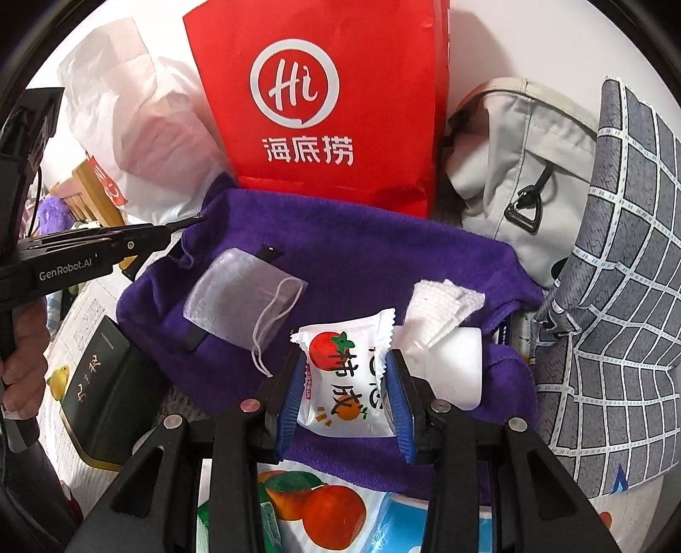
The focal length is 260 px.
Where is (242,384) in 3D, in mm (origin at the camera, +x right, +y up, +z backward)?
(-80, -73, -182)

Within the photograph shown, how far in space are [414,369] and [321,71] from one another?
0.215 meters

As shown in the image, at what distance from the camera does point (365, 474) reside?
11.7 cm

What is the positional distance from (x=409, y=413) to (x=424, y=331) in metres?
0.081

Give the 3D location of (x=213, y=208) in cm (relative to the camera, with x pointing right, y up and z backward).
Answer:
(-15.9, 9.7, -27.6)

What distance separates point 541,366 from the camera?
0.149 m

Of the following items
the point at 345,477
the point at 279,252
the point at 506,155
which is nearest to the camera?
the point at 345,477

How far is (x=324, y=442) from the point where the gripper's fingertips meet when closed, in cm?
6.0

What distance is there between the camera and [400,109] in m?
0.158

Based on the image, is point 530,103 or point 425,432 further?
point 530,103

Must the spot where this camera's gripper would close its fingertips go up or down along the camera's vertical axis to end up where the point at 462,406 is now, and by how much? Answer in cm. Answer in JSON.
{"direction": "down", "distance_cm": 3.0}

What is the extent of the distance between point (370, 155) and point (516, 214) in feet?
0.438

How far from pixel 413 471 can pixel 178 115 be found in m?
0.420

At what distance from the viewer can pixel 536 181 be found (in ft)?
0.518

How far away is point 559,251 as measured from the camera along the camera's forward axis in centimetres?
16.8

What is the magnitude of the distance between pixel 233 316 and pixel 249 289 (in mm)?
30

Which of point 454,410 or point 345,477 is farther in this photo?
point 345,477

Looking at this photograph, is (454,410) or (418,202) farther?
(418,202)

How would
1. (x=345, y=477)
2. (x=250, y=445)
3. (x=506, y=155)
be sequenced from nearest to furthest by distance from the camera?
(x=250, y=445) → (x=345, y=477) → (x=506, y=155)

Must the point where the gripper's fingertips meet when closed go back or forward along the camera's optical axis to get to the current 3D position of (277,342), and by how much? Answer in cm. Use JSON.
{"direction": "forward", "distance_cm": 7.2}

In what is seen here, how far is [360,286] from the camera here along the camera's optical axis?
0.743 feet

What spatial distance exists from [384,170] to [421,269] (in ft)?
0.306

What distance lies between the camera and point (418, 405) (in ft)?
0.248

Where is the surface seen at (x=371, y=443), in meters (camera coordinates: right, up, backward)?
(0.016, -0.100, -0.149)

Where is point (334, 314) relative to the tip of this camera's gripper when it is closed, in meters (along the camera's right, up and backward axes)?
(-0.010, 0.016, -0.084)

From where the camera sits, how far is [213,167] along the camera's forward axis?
281 millimetres

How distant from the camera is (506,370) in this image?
14.0cm
